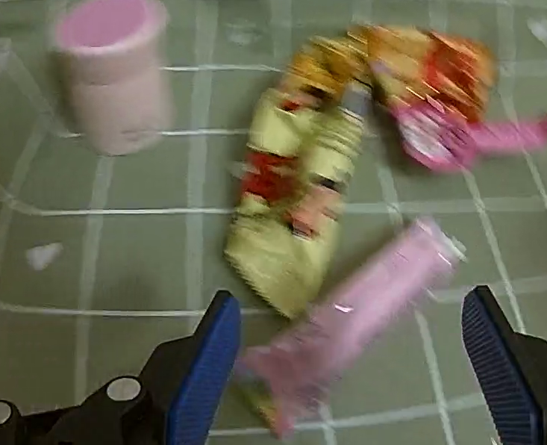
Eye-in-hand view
estimated depth of the point at <491, 434> (inches):
6.2
estimated depth of the point at <325, 233> (inches):
7.3
estimated depth of the point at <61, 422> (inches):
3.0
